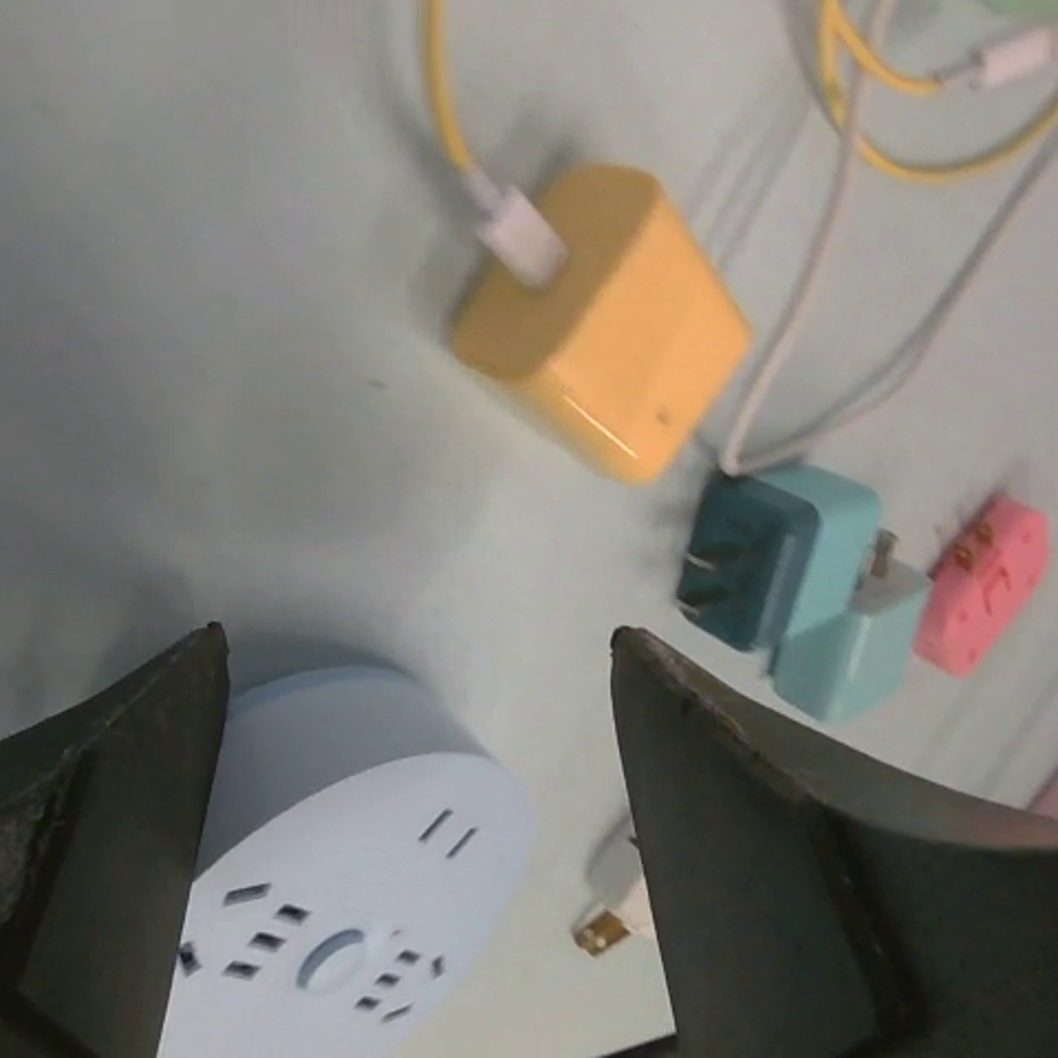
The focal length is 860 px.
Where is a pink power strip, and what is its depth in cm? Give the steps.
Pixel: (988, 574)
Edges: (928, 658), (1036, 510)
Apparent span = √((1036 − 928)² + (658 − 510)²) = 183 px
Physical span ≈ 6.9 cm
Depth = focal length × physical span ÷ apparent span = 860 × 6.9 ÷ 183 = 32.4 cm
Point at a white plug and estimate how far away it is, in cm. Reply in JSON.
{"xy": [622, 913], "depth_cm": 28.0}
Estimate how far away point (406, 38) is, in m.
0.132
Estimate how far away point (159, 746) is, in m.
0.111
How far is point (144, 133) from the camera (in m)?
0.118
